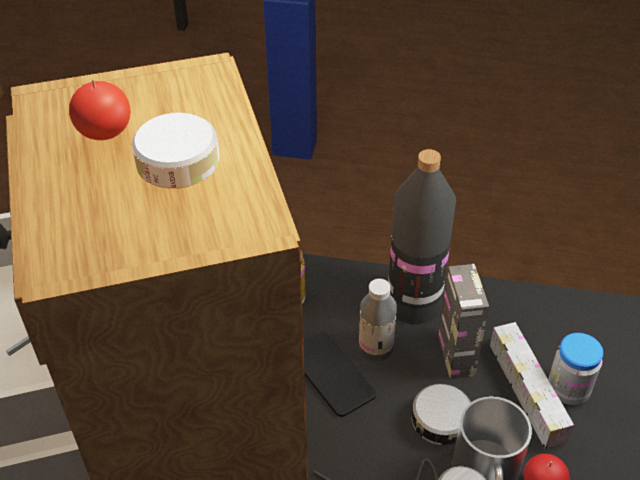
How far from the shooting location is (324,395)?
4.258ft

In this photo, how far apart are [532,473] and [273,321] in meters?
0.486

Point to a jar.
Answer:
(576,368)

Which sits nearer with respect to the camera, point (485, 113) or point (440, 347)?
point (440, 347)

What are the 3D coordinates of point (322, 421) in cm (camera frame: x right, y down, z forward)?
(0.4, 26.3, 127.6)

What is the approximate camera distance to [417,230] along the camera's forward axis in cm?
125.2

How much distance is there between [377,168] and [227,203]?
2100mm

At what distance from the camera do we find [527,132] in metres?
3.060

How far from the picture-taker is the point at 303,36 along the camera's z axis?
8.604 feet

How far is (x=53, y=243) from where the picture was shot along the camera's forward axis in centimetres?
82.6

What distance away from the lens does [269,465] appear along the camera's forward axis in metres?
1.078

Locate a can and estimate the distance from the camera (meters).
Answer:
(175, 150), 0.865 meters

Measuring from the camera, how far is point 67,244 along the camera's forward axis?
82.5 cm

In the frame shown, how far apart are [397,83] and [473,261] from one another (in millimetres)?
919

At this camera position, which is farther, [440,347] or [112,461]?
[440,347]

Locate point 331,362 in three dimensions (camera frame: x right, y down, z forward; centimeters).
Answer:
(1.7, 18.6, 134.0)

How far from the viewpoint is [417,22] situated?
11.670ft

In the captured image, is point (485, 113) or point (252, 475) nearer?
point (252, 475)

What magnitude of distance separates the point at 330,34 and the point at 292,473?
264.0 cm
